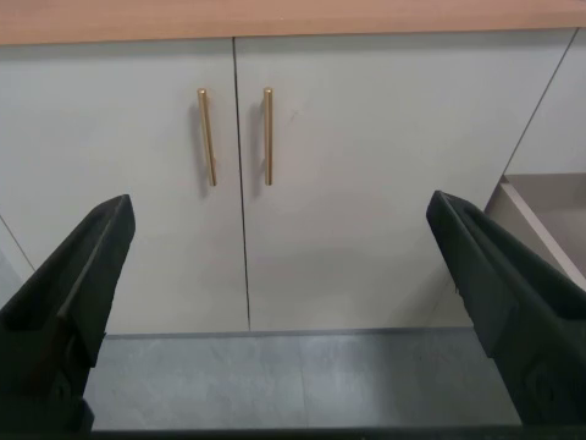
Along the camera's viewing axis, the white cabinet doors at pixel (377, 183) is 60.9 cm out.
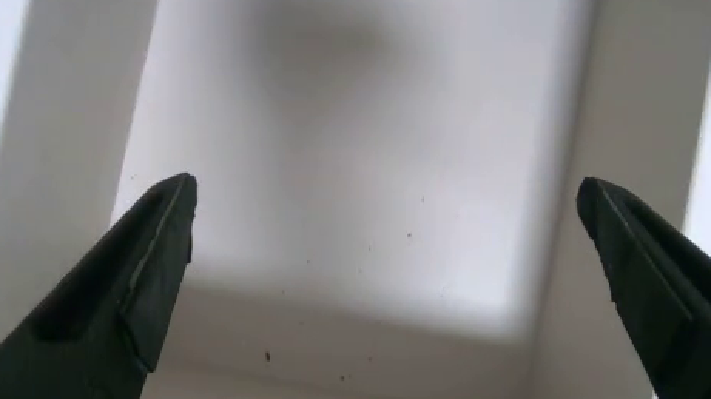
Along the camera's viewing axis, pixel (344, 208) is 36.4 cm out.
